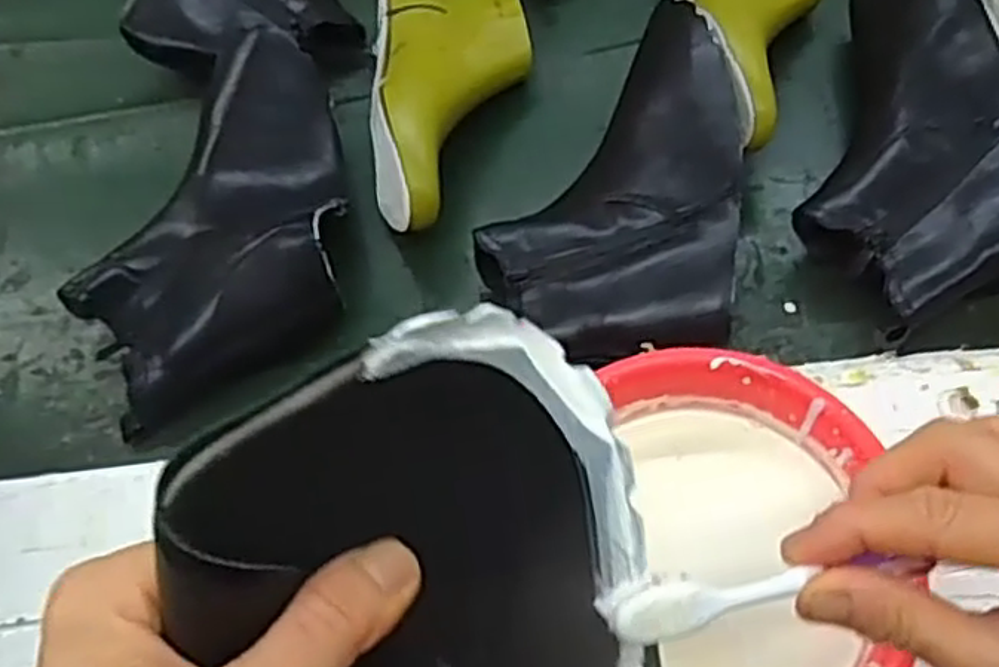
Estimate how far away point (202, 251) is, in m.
0.556
